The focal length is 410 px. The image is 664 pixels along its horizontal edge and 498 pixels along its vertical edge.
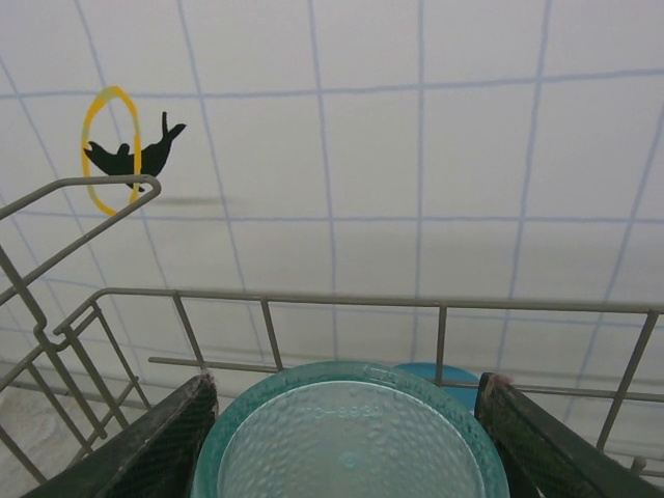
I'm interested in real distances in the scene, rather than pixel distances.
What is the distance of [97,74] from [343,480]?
30.0 centimetres

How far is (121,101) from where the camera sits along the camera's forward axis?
0.912ft

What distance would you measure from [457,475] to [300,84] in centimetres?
22.4

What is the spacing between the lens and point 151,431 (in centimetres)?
6.7

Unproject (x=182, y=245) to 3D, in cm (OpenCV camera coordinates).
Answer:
(-12.6, -0.3, 33.3)

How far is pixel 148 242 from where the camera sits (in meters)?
0.339

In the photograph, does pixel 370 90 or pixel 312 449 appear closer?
pixel 312 449

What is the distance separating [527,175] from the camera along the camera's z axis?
0.241 m

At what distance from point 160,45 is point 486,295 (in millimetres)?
273

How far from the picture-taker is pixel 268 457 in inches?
3.21

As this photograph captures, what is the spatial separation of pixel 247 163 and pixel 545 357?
262 millimetres

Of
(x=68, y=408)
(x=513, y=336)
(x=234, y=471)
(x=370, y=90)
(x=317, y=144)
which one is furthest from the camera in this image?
(x=68, y=408)

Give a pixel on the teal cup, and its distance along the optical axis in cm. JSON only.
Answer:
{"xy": [348, 441], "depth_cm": 8.5}

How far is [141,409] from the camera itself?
39.4 centimetres

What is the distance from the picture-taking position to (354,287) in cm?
31.4

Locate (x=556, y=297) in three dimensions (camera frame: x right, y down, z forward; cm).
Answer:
(15.2, 3.3, 27.7)

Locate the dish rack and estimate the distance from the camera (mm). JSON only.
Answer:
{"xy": [342, 302], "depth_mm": 317}

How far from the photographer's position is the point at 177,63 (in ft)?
0.837

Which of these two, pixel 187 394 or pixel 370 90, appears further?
pixel 370 90
